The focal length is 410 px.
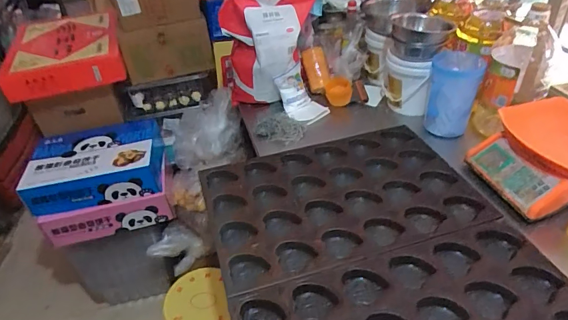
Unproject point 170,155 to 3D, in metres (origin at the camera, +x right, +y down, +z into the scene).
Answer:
(-0.434, -0.019, 1.567)

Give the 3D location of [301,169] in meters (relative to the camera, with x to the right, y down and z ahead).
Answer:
(0.044, 0.025, 1.058)

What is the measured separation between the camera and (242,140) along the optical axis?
5.064ft

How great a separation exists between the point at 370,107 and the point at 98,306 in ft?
4.652

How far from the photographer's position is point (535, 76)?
3.725ft

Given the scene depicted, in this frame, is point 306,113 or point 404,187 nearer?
point 404,187

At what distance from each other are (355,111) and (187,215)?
704 millimetres

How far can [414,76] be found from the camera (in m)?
1.191

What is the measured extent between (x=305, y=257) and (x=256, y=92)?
2.101 ft

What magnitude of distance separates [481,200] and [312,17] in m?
0.806

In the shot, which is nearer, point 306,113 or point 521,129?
point 521,129

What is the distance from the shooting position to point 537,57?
1.110 metres

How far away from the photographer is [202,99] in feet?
5.063

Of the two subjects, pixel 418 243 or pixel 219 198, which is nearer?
pixel 418 243

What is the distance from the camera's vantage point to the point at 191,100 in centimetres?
157.1

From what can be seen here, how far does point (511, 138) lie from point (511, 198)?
0.502 feet

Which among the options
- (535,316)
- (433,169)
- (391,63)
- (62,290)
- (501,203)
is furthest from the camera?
(62,290)

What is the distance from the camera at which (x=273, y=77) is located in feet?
4.121

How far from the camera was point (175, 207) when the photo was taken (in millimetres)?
1489

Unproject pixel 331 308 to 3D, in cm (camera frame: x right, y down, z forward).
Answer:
(8.6, 26.8, 74.2)

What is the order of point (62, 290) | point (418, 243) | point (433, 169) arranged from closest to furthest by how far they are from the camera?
point (418, 243) < point (433, 169) < point (62, 290)

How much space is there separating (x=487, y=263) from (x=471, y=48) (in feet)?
2.231

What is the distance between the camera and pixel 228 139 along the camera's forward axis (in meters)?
1.452
